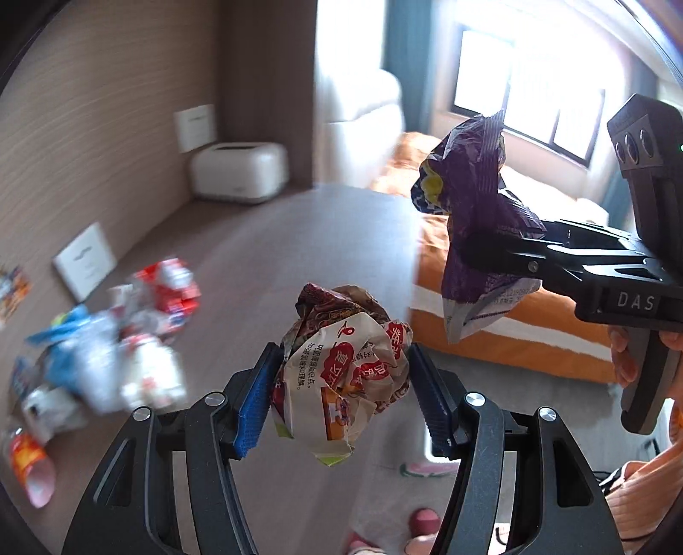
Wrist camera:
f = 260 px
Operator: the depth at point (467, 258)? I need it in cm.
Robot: 12.0
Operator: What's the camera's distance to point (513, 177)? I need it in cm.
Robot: 161.5
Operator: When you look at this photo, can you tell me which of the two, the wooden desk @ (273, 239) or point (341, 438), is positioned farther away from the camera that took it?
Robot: wooden desk @ (273, 239)
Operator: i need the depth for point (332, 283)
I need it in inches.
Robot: 11.8
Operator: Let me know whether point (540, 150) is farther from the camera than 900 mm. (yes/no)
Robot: yes
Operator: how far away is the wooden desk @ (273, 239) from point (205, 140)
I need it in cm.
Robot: 29.3
